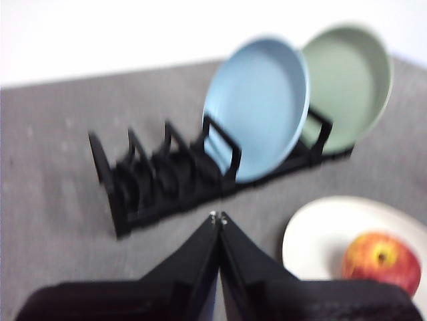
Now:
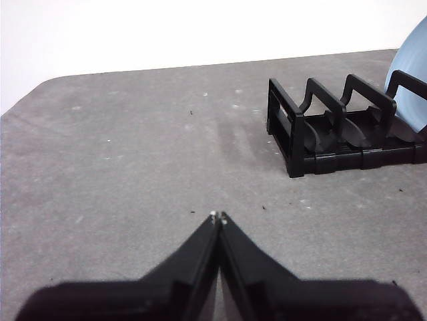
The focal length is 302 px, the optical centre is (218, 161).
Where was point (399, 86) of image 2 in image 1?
[211, 125]
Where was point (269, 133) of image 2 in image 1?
[100, 183]
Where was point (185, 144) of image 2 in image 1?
[2, 214]
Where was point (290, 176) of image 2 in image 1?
[117, 238]
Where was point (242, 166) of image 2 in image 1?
[69, 234]
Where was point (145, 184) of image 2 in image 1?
out of view
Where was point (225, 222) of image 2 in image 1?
on the gripper
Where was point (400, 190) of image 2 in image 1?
hidden
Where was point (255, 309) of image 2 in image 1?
on the gripper
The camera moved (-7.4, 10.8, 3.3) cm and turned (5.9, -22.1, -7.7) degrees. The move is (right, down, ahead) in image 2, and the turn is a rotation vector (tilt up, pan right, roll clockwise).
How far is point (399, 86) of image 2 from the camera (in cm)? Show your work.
Same point in image 1: (211, 125)
Lens distortion: small
Without the rotation = (211, 125) rotated by (-5.9, 22.1, 7.7) degrees = (335, 163)
Parallax in y = 163 - 86 = 77 px
Pixels from centre = 163 - 161 = 2 px
Depth = (focal length · move down - pixels from centre · move ahead) / parallax = (302 · 10.8 - 2 · 3.3) / 77 = (3261.6 - 6.6) / 77 = 3255 / 77 = 42.3 cm
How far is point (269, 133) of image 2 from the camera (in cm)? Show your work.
Same point in image 1: (100, 183)
Lens distortion: small
Without the rotation = (100, 183) rotated by (-5.9, 22.1, 7.7) degrees = (217, 205)
Parallax in y = 205 - 133 = 72 px
Pixels from centre = 205 - 161 = 44 px
Depth = (focal length · move down - pixels from centre · move ahead) / parallax = (302 · 10.8 - 44 · 3.3) / 72 = (3261.6 - 145.2) / 72 = 3116.4 / 72 = 43.3 cm
